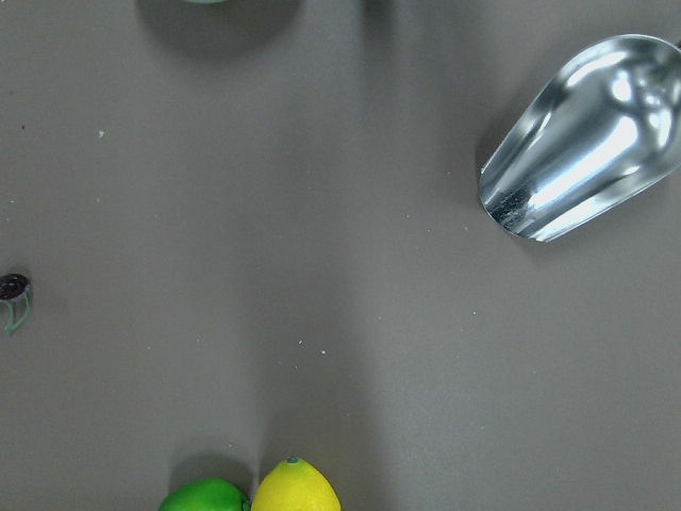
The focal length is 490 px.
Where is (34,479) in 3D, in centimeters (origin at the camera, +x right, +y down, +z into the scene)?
(-25.8, 18.9, 41.1)

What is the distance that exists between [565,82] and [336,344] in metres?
0.244

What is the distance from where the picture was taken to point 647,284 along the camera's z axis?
1.154ft

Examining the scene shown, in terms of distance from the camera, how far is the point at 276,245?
1.244 feet

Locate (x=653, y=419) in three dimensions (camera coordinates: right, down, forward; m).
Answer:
(0.226, 0.120, 0.355)

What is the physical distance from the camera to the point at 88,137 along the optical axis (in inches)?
15.44

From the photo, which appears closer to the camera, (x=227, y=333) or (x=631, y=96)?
(x=631, y=96)

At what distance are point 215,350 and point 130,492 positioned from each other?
140 millimetres

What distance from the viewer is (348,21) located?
1.201ft

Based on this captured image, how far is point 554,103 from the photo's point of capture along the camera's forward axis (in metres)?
0.327

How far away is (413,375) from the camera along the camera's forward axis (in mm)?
372

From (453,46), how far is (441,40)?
0.033 feet

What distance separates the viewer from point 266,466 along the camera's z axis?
1.272 feet

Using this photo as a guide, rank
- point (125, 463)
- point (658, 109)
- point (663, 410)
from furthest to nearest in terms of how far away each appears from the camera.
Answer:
point (125, 463), point (663, 410), point (658, 109)

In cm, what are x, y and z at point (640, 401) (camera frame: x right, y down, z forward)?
(21.6, 10.7, 35.6)

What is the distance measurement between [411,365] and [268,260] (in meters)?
0.135

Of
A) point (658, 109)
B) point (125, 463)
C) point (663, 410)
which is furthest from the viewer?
point (125, 463)

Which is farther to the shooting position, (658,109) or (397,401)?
(397,401)

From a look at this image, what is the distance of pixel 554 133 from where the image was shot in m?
0.329

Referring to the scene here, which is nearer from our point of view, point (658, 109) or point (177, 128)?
point (658, 109)

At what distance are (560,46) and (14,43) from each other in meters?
0.424

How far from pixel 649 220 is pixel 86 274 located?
430 mm

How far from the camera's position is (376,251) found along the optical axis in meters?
0.371
